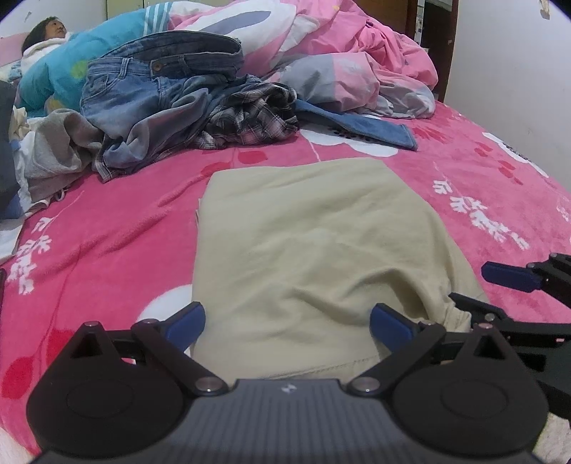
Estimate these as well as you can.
The depth of the spot at pixel (x=378, y=262) is 19 cm.
The distance between the camera and the spot at pixel (x=404, y=202) comes out to 25 cm.
From the camera's viewpoint, the closer of the spot at pixel (x=389, y=39) and the spot at pixel (x=95, y=406) is the spot at pixel (x=95, y=406).
From the lens, the spot at pixel (x=109, y=233) is about 25 cm away.
Measured from the camera, the spot at pixel (x=193, y=181) is 34 cm away.
